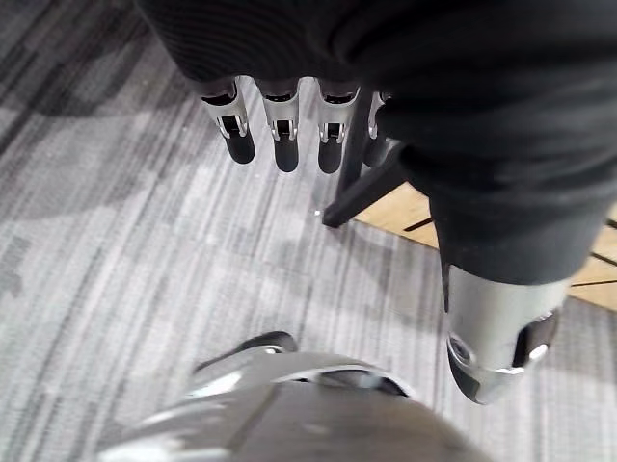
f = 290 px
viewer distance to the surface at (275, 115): 148 millimeters
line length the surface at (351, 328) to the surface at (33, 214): 634 millimeters
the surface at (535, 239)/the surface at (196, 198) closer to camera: the surface at (535, 239)
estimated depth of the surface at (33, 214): 512 millimeters
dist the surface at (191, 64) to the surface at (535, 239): 98 millimeters
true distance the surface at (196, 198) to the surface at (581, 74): 636 millimeters
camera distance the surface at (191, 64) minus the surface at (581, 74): 39 millimeters
